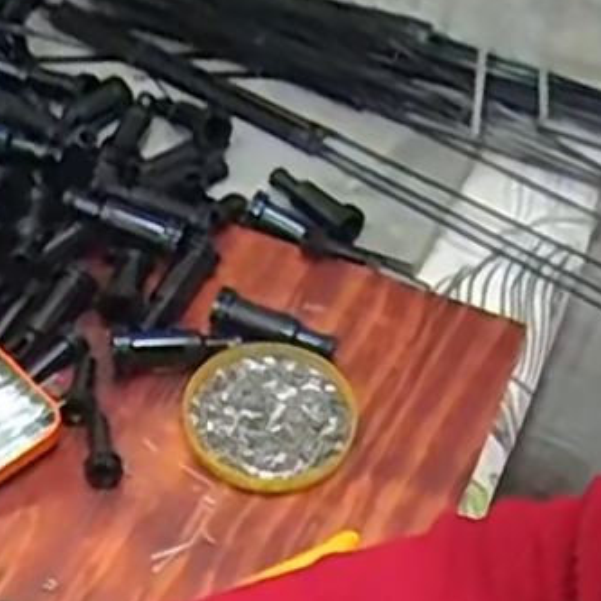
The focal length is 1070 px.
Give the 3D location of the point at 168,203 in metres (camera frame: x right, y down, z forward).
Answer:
(-0.073, -0.054, 0.603)

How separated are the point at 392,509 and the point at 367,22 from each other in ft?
1.270

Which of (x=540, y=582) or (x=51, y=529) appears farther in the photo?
(x=51, y=529)

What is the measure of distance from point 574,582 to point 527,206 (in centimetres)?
37.3

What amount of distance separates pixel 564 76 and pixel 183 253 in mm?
317

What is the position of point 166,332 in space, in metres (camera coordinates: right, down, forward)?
(-0.069, 0.017, 0.553)

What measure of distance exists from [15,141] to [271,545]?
0.276m

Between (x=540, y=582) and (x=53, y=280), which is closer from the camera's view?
(x=540, y=582)

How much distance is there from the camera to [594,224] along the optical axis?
0.687m

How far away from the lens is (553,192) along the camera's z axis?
694 mm

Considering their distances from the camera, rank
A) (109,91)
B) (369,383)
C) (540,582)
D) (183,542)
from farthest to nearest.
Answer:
(109,91) → (369,383) → (183,542) → (540,582)

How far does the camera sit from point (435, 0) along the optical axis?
2.483 feet

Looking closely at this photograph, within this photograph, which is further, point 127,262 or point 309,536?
point 127,262

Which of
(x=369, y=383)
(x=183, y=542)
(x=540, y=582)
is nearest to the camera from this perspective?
(x=540, y=582)

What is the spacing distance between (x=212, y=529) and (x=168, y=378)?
0.303 feet

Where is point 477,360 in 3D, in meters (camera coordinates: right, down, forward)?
(0.095, 0.032, 0.576)

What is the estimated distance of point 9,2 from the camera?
0.764m

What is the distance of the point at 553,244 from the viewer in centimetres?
65.3

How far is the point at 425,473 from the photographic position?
1.688ft

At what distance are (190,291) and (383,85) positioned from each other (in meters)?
0.241

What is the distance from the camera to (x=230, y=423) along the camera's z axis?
52.4cm

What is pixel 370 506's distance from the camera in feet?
1.671

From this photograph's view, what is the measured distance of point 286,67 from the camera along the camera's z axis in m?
0.750
